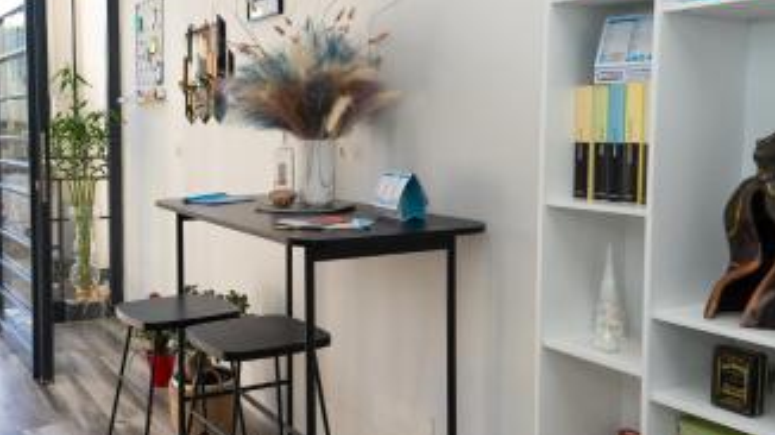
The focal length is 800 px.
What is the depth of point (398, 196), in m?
2.152
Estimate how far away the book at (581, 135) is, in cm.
166.9
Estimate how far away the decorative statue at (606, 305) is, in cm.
168.9
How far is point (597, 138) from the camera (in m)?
1.628
